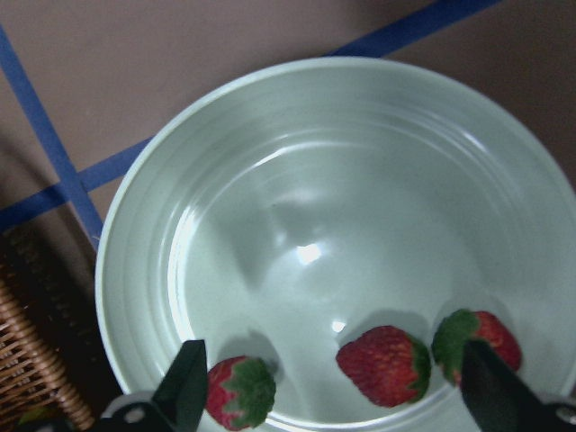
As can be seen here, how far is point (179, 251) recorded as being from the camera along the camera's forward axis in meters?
0.186

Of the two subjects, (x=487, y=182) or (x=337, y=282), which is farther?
(x=337, y=282)

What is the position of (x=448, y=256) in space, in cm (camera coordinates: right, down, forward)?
(6.7, 1.7, 17.7)

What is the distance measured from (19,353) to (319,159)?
141mm

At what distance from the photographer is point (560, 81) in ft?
0.522

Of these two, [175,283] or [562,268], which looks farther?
[175,283]

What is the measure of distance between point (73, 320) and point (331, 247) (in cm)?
13.3

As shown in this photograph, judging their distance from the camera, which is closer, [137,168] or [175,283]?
[137,168]

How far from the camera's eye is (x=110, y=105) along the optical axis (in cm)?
17.9

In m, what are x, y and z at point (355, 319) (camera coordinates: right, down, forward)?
(0.029, 0.047, 0.190)

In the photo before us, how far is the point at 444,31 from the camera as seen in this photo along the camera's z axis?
0.159 m

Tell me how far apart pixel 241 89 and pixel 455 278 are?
0.387ft

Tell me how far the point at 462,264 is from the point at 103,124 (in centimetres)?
16.6

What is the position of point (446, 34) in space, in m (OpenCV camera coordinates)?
(0.060, -0.070, 0.159)

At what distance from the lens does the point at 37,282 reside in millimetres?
203

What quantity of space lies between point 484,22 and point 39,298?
0.232 meters

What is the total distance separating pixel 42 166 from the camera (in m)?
0.190

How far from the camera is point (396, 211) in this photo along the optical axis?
6.89 inches

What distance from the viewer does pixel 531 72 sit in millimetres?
159

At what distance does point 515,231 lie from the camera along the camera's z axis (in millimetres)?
164

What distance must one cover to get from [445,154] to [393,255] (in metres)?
0.048
